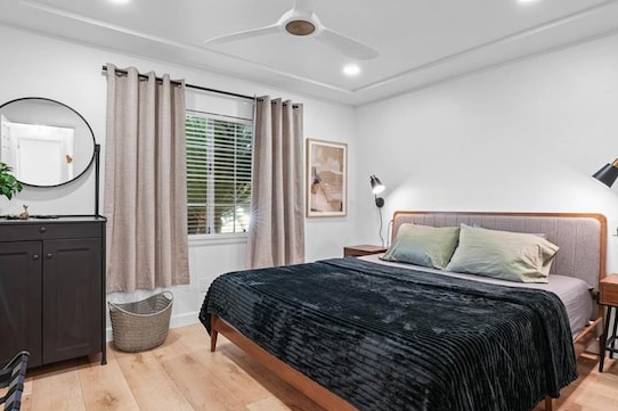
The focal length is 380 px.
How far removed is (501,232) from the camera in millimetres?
3048

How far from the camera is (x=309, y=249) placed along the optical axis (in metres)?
4.66

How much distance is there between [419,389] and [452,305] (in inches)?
30.7

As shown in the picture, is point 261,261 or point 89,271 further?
point 261,261

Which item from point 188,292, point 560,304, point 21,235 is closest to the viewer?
point 560,304

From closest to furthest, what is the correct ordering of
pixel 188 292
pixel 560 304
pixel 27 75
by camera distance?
1. pixel 560 304
2. pixel 27 75
3. pixel 188 292

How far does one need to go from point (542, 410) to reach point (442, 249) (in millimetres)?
1446

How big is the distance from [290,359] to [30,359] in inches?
72.9

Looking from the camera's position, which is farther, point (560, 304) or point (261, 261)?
point (261, 261)

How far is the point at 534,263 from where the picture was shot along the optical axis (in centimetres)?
273

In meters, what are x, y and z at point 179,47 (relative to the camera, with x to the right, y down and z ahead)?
(-1.10, -1.35, 3.28)

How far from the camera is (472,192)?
3707 mm

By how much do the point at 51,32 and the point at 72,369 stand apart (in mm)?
2565

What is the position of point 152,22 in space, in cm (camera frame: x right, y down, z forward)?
(-117, -138, 289)

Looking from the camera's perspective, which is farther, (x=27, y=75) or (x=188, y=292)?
(x=188, y=292)

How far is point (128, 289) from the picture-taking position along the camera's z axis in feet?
10.8

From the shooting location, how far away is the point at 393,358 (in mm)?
1545

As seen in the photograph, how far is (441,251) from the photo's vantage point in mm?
3284

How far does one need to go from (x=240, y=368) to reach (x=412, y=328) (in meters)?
1.52

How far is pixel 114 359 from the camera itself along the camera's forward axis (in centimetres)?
295

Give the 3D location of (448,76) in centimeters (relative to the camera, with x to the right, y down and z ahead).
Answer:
(147, -135, 386)

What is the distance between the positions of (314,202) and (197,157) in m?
1.49

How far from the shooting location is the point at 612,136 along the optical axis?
277cm
